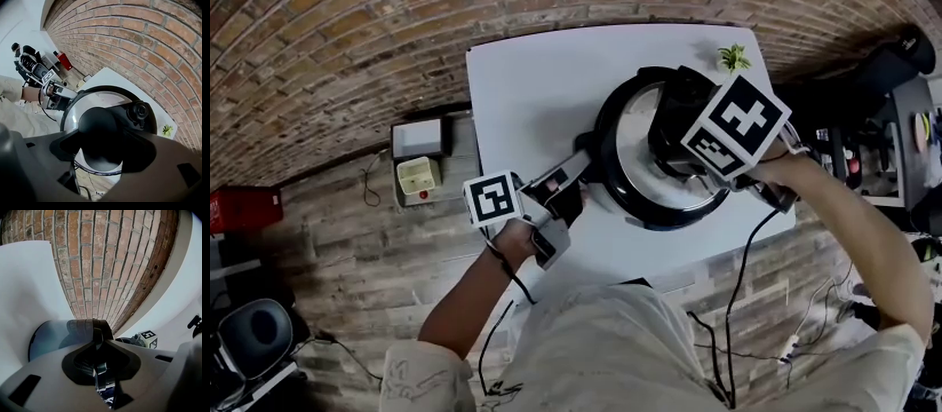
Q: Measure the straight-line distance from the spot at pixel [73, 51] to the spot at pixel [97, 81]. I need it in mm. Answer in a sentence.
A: The segment joining the spot at pixel [73, 51] and the spot at pixel [97, 81] has a length of 812 mm.
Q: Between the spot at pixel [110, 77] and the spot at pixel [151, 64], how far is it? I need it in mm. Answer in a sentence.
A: The segment joining the spot at pixel [151, 64] and the spot at pixel [110, 77] has a length of 281 mm.
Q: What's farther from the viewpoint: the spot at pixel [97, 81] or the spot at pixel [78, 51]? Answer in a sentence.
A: Of the spot at pixel [97, 81] and the spot at pixel [78, 51], the one sitting further away is the spot at pixel [78, 51].
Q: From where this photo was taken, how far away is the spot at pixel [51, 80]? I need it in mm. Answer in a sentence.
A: From the lens, the spot at pixel [51, 80] is about 167 mm away.
